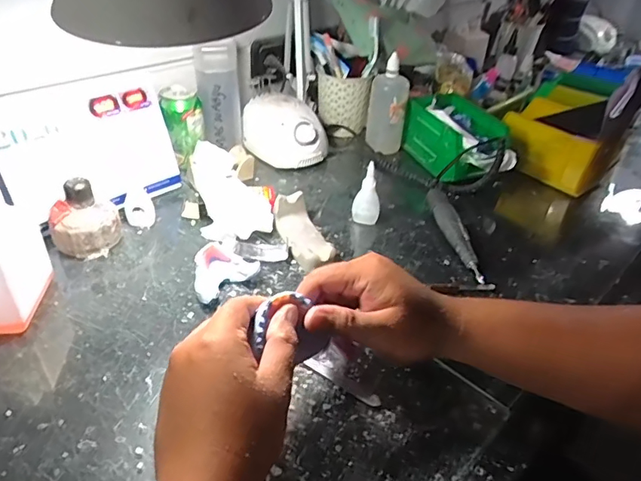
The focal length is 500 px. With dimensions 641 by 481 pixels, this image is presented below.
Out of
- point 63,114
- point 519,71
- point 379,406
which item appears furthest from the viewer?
point 519,71

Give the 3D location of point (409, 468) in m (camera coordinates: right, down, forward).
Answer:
(0.070, 0.181, 0.397)

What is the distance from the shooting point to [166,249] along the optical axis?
60.4 cm

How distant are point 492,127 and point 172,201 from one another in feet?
1.63

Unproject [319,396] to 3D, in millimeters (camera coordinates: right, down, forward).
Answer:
(-1, 139, 445)

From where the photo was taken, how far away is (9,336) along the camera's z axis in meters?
0.48

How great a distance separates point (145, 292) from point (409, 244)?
323 millimetres

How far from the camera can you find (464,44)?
1.16 m

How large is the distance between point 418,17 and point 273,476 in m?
0.80

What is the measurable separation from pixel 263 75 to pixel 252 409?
64.5 centimetres

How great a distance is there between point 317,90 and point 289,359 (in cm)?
63.3

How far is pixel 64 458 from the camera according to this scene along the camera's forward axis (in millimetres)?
387

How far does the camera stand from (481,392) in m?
0.46

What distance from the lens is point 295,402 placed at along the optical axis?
0.44 m

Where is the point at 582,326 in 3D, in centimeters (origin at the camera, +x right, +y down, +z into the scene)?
(23.0, 7.5, 44.0)

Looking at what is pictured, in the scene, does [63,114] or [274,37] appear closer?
[63,114]

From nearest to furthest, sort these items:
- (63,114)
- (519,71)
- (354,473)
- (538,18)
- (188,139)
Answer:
(354,473), (63,114), (188,139), (519,71), (538,18)

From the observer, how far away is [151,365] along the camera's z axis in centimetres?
46.2

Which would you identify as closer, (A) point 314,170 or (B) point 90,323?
(B) point 90,323

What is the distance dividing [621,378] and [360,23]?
65.4 cm

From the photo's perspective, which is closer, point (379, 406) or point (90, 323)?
point (379, 406)

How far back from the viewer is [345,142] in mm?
881

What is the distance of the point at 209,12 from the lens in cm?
33.3
